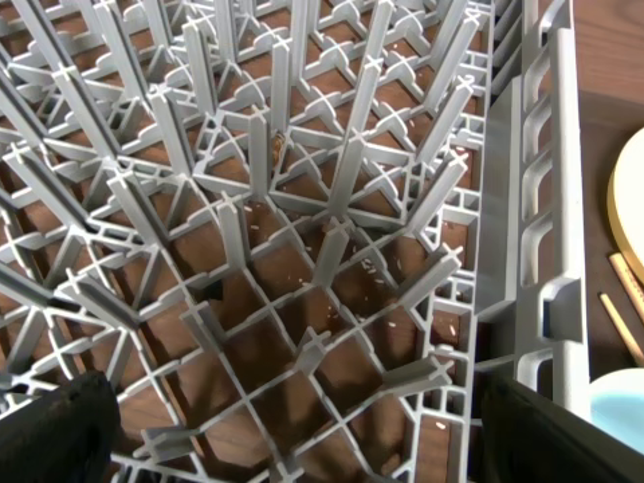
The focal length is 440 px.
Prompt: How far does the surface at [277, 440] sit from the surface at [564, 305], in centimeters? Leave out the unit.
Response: 16.6

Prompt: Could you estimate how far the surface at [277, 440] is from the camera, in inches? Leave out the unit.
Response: 9.7

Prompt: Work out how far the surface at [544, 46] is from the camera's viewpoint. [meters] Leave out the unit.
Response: 0.291

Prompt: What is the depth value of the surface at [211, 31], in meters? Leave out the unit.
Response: 0.340

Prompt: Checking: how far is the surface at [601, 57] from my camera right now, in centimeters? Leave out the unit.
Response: 40.5

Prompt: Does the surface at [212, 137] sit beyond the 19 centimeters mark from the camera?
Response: Yes

